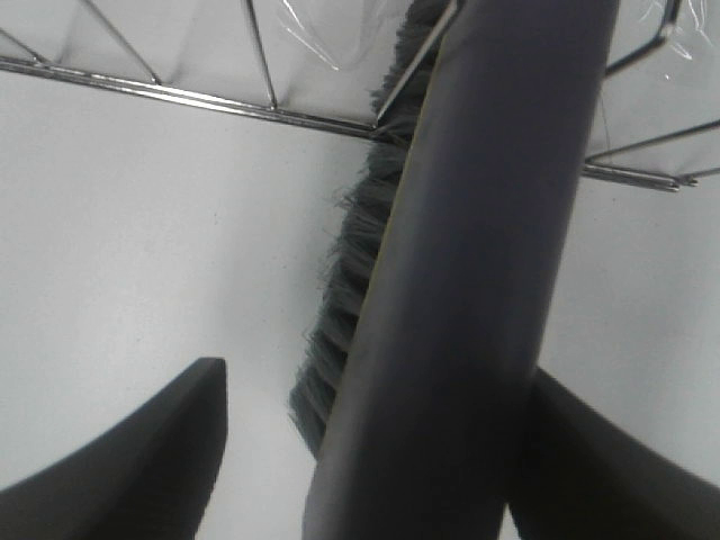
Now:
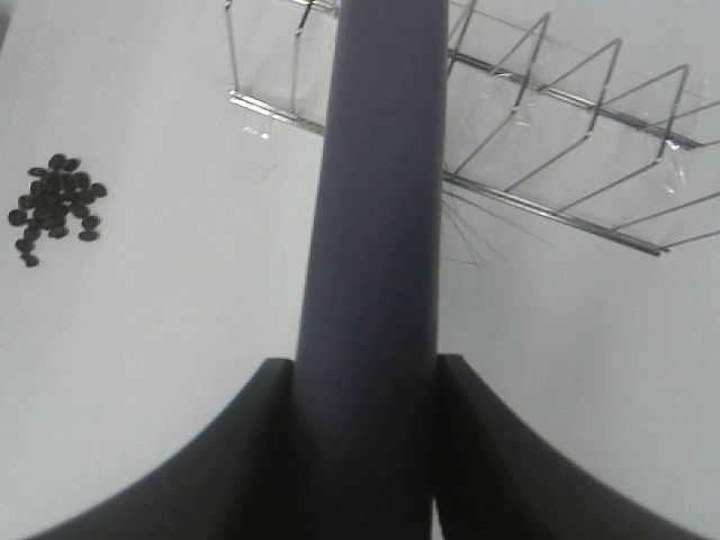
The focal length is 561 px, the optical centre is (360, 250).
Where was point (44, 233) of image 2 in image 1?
out of view
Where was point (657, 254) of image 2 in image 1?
[673, 189]
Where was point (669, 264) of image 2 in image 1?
[698, 202]
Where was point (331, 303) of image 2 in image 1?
moved
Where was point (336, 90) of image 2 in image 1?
moved
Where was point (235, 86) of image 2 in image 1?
out of view
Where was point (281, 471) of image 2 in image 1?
on the gripper
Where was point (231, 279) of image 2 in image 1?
out of view
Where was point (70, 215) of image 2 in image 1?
out of view
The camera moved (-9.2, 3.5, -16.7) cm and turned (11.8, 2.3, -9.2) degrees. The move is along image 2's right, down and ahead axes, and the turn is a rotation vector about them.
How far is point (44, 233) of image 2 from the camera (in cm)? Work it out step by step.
Match in image 1: out of view, so can't triangulate
Depth ≈ 32.9 cm
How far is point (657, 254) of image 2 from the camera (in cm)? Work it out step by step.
Match in image 1: (673, 189)
Lens distortion: small
With the camera's turn undone = (673, 189) rotated by (-11.8, -2.3, 9.2) degrees = (643, 353)
Disparity in y = 353 - 254 = 99 px
Pixels from centre = 353 - 250 = 103 px
Depth = (focal length · move down - pixels from centre · move ahead) / disparity = (561 · 3.5 - 103 · (-16.7)) / 99 = (1963.5 - (-1720.1)) / 99 = 3683.6 / 99 = 37.2 cm
